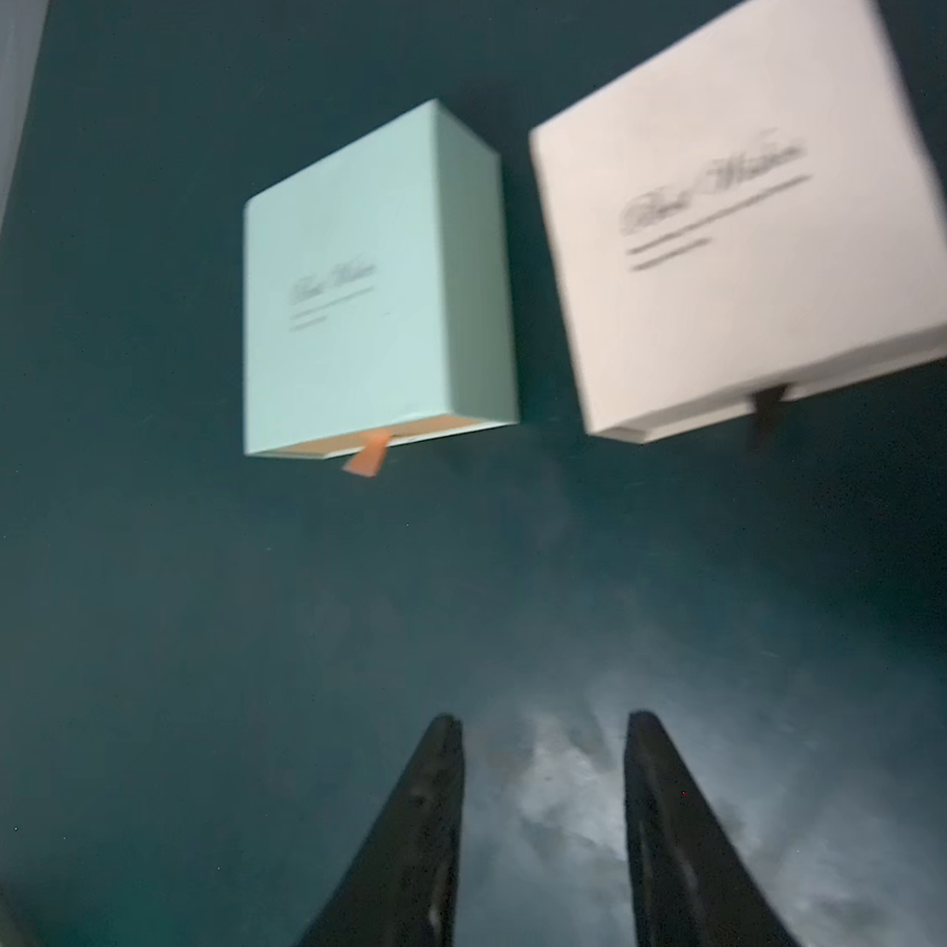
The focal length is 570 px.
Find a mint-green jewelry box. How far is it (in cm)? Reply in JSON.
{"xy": [380, 340], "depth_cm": 17.8}
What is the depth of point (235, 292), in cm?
28.3
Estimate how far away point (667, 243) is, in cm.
13.6
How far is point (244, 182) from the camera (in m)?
0.29
